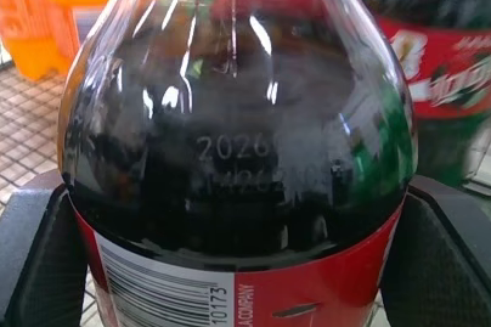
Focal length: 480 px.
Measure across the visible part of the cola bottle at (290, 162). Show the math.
Actual span ≈ 5.5 cm
Edge pixels: (58, 162), (416, 162)
Span in the image = 416 − 58 = 358 px
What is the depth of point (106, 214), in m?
0.068
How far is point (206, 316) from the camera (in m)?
0.069
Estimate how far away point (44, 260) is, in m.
0.068
